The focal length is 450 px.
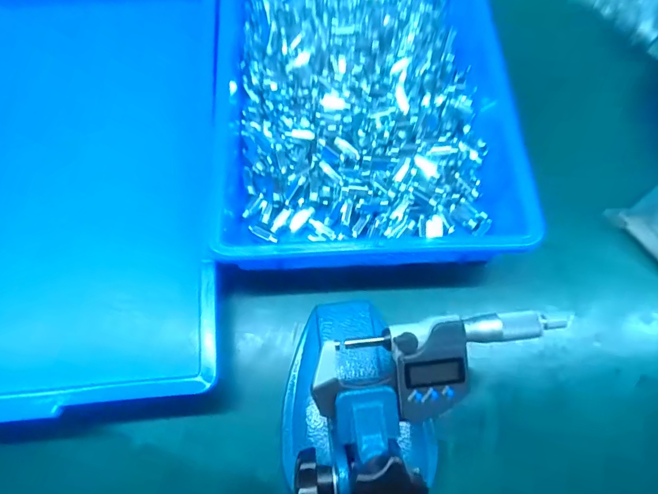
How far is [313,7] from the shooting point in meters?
0.453

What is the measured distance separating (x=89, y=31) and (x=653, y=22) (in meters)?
0.580

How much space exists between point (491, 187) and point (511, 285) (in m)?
0.088

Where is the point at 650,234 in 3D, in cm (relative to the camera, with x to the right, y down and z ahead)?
(27.8, -1.1, 39.2)

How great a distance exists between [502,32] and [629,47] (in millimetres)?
145

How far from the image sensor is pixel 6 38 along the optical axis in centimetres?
44.1

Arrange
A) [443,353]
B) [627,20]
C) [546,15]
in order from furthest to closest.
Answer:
1. [546,15]
2. [627,20]
3. [443,353]

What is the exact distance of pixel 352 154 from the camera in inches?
15.41

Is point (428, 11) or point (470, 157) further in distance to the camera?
point (428, 11)

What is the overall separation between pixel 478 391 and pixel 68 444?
308 mm

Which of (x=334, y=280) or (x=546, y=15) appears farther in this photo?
(x=546, y=15)

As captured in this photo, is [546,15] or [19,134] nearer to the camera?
[19,134]

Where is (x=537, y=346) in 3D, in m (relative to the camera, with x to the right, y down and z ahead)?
(0.166, 0.079, 0.361)

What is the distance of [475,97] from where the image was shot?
42.0 cm

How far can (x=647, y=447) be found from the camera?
13.42 inches

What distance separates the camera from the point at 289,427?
32.2 cm

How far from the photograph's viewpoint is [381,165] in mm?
390

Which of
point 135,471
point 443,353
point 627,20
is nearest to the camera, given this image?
point 443,353

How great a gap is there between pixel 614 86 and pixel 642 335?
299 mm

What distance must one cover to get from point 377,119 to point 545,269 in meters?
0.198

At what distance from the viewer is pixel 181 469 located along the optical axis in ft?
1.073

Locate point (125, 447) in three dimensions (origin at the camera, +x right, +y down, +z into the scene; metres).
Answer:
(-0.147, 0.145, 0.328)

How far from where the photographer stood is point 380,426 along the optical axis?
0.260 metres
